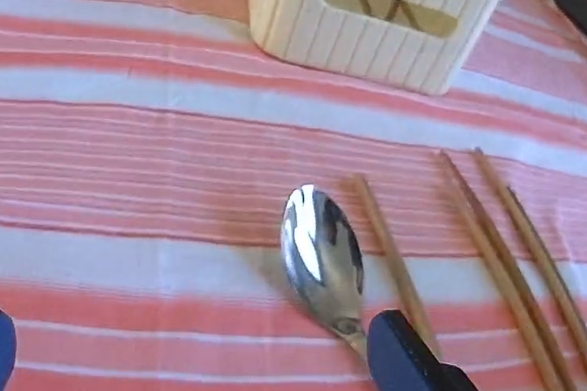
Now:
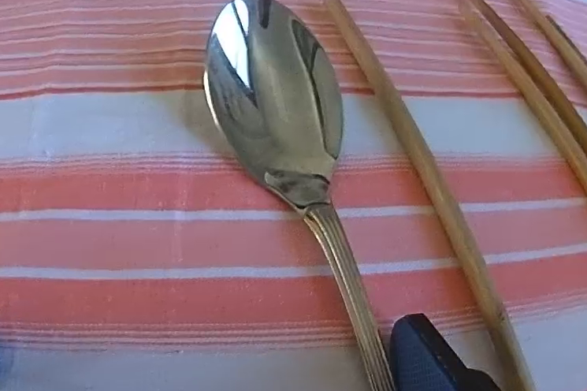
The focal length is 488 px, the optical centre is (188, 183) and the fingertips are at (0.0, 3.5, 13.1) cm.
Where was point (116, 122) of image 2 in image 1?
[217, 269]
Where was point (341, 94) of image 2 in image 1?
[362, 255]
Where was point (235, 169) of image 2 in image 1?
[298, 309]
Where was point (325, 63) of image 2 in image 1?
[354, 235]
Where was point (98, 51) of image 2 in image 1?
[196, 205]
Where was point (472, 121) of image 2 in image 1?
[446, 276]
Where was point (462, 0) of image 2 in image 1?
[446, 174]
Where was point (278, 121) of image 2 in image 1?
[329, 278]
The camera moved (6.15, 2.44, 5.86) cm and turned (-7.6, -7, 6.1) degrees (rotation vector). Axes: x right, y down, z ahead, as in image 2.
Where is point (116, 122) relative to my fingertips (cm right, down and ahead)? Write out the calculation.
Match in image 1: (217, 269)
Lens distortion: small
Corrected for the turn = (217, 269) rotated by (7.6, 7, -6.1) degrees = (282, 198)
Shift in x = 282 - 116 = 166 px
Pixels from centre = 282 - 188 = 94 px
Depth = (focal length * move right - pixels from centre * move ahead) / shift = (488 * 6.15 - 94 * 5.86) / 166 = (3001.2 - 550.84) / 166 = 2450.36 / 166 = 14.8 cm
Right of the camera = (x - centre x) * depth / focal length = (116 - 188) * 14.8 / 488 = -2.2 cm
Down from the camera = (y - centre y) * depth / focal length = (122 - 183) * 14.8 / 488 = -1.9 cm
Offset = (right, down, depth) - fingertips = (-2.2, -1.9, 14.8) - (0.0, 3.5, 13.1) = (-2.2, -5.4, 1.7) cm
Between the fingers? no
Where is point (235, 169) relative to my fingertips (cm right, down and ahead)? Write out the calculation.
Match in image 1: (298, 309)
Lens distortion: small
Corrected for the turn = (298, 309) rotated by (7.6, 7, -6.1) degrees = (369, 230)
Shift in x = 369 - 235 = 134 px
Pixels from centre = 369 - 188 = 181 px
Depth = (focal length * move right - pixels from centre * move ahead) / shift = (488 * 6.15 - 181 * 5.86) / 134 = (3001.2 - 1060.66) / 134 = 1940.54 / 134 = 14.5 cm
Right of the camera = (x - centre x) * depth / focal length = (235 - 188) * 14.5 / 488 = 1.4 cm
Down from the camera = (y - centre y) * depth / focal length = (169 - 183) * 14.5 / 488 = -0.4 cm
Offset = (right, down, depth) - fingertips = (1.4, -0.4, 14.5) - (0.0, 3.5, 13.1) = (1.4, -3.9, 1.4) cm
Between the fingers? no
